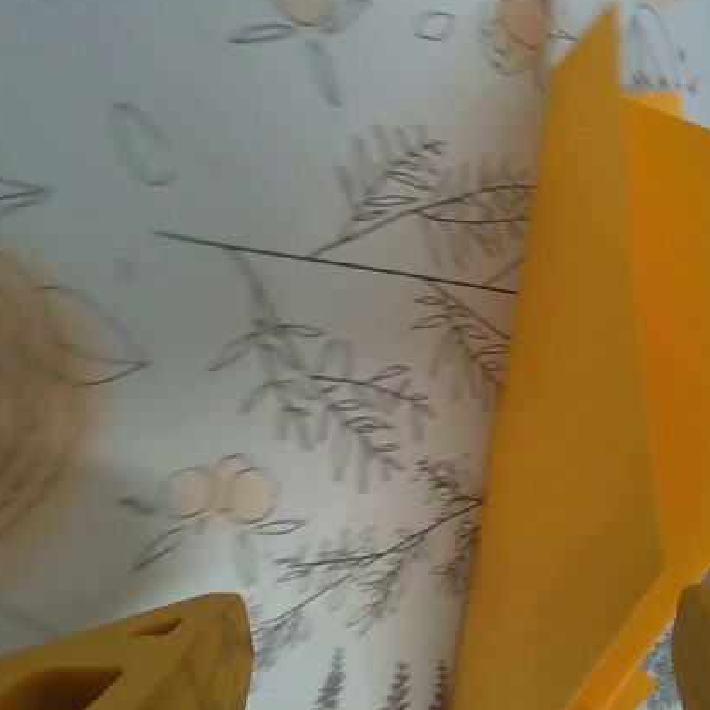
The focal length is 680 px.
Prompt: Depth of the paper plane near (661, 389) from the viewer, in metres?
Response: ~0.118 meters

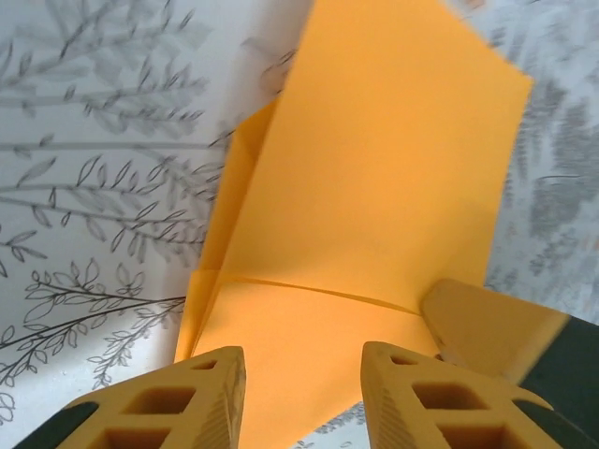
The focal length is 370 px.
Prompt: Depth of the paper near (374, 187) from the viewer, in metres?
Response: ~0.121 meters

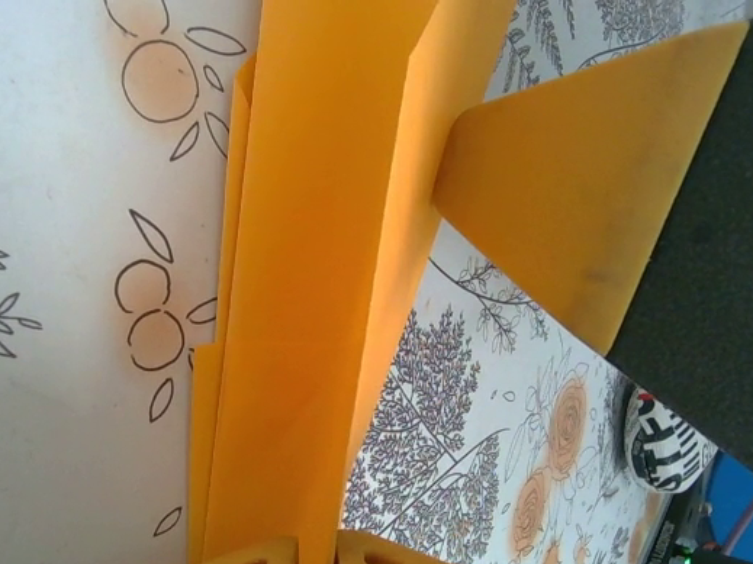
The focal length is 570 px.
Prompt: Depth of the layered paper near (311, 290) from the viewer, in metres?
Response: ~0.082 meters

